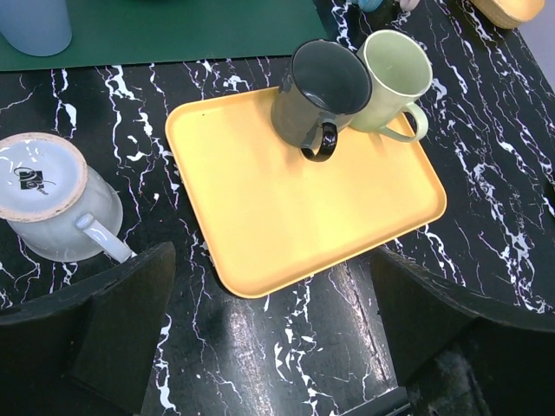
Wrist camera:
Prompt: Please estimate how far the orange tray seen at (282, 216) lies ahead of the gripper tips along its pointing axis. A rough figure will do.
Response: 15 centimetres

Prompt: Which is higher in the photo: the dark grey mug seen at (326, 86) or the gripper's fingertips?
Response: the dark grey mug seen at (326, 86)

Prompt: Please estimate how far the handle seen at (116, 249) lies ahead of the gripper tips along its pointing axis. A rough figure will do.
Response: 7 centimetres

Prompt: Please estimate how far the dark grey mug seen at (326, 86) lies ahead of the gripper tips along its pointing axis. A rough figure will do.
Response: 28 centimetres

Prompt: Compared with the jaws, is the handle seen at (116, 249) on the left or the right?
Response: left

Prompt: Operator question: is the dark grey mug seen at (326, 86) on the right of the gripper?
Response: yes

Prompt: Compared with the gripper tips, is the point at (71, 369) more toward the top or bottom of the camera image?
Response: bottom

